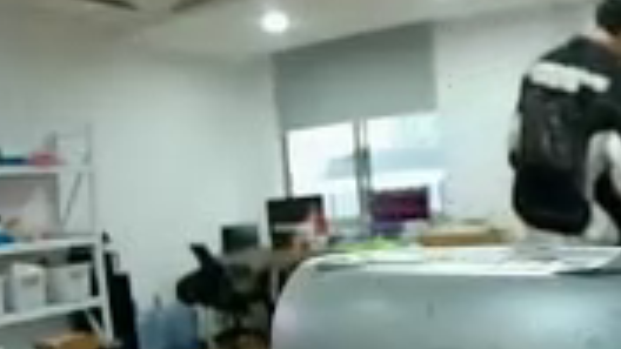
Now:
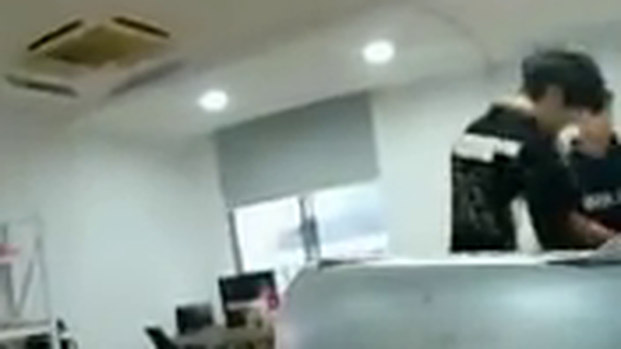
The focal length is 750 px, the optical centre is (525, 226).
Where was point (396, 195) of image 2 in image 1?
[454, 130]
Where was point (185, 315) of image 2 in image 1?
[230, 234]
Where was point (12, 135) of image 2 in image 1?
[68, 47]
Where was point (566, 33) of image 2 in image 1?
out of view
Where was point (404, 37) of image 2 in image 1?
out of view
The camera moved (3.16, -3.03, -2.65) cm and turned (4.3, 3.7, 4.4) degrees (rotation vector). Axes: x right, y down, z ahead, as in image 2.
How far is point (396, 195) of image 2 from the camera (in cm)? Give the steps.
Same point in image 1: (454, 130)
Lens distortion: small
Corrected for the turn = (454, 130) rotated by (-4.3, -3.7, -4.4) degrees = (400, 194)
Shift in x = 400 - 396 = 4 px, too small to triangulate
Depth by eye: about 529.7 cm
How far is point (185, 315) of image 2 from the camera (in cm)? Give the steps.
Same point in image 1: (230, 234)
Lens distortion: too large to triangulate
Depth by eye: about 524.5 cm
